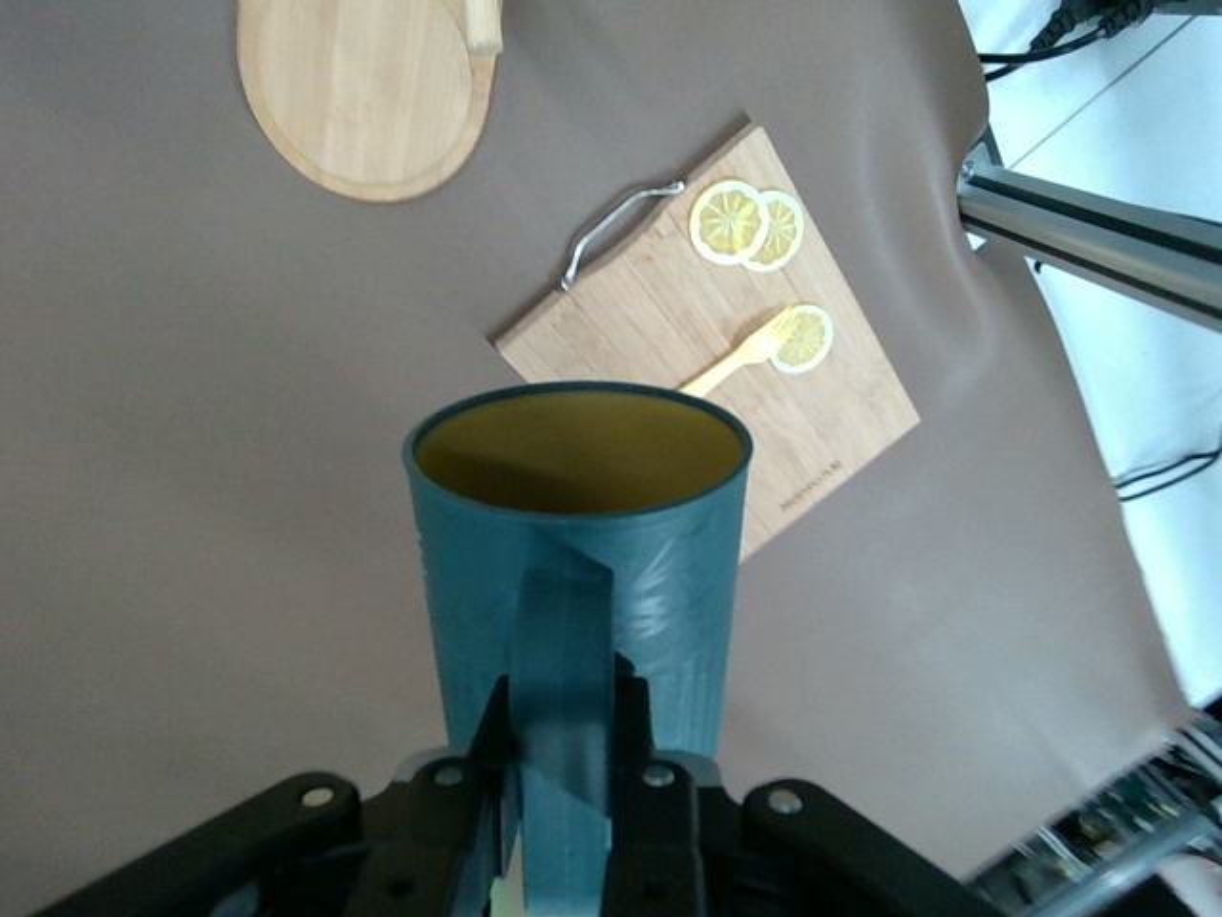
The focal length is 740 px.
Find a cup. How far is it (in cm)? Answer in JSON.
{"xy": [558, 558], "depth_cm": 14.1}
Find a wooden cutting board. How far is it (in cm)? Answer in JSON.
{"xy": [652, 314], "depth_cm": 54.9}
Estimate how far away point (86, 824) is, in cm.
66.2
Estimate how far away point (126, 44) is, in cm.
39.1
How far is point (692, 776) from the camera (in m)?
0.12
